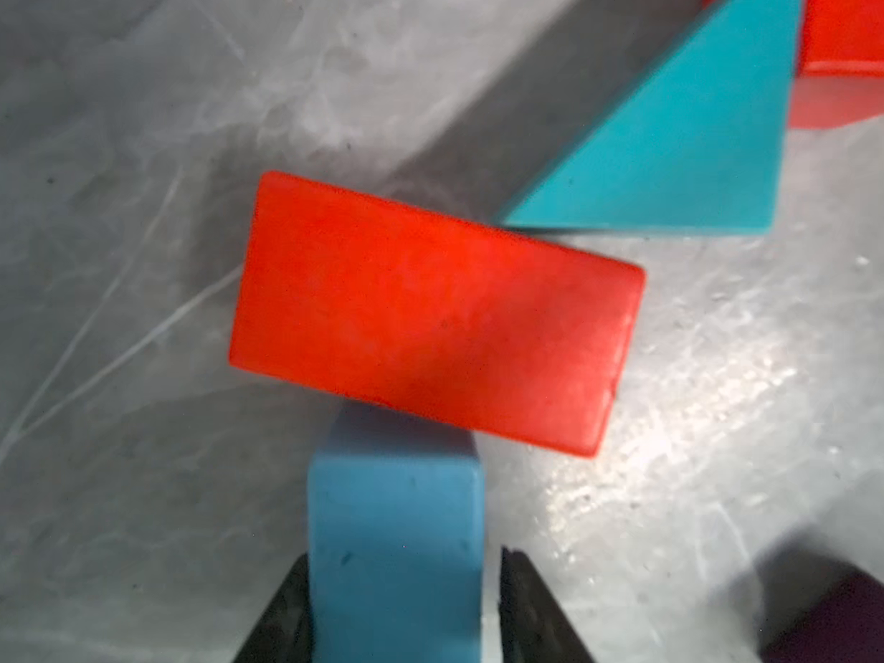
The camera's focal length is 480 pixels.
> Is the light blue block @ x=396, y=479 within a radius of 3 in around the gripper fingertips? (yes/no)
Yes
